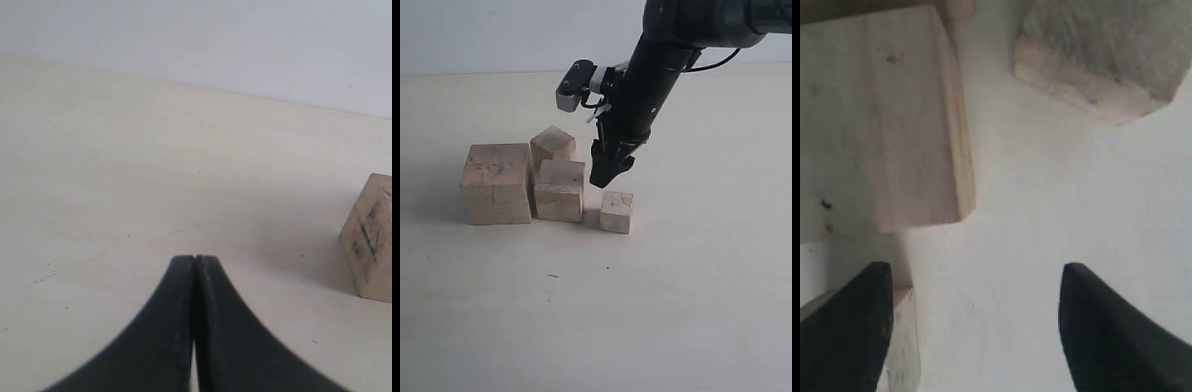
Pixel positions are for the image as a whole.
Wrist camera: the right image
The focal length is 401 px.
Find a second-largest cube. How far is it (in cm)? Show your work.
Location: (847, 123)
Edge pixels: (832, 21), (865, 230)
Size in the image = sqrt((865 - 832)^2 + (230 - 21)^2) = 212 px
Actual size: about 5.7 cm
Depth = focal length * actual size / size in the image = 401 * 5.7 / 212 = 10.8 cm
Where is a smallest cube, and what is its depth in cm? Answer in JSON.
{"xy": [903, 344], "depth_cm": 14.5}
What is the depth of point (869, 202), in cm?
11.0
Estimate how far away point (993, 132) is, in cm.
16.5
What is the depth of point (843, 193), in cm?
11.0
